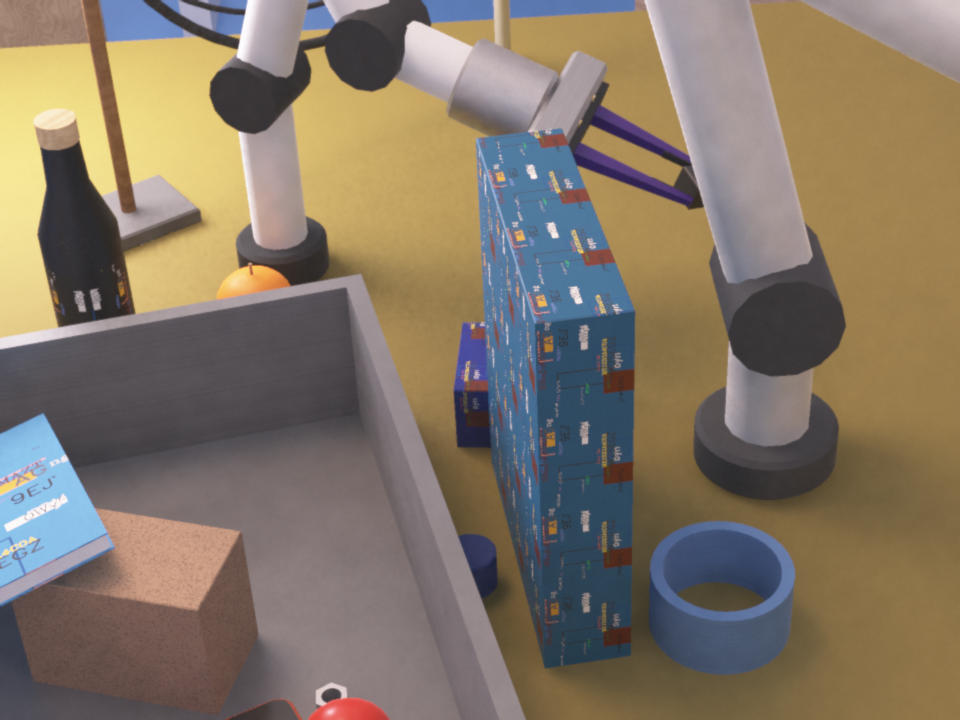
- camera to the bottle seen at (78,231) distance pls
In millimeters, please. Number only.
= 1305
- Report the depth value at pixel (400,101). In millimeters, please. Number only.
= 1755
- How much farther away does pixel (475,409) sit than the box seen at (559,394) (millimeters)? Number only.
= 290
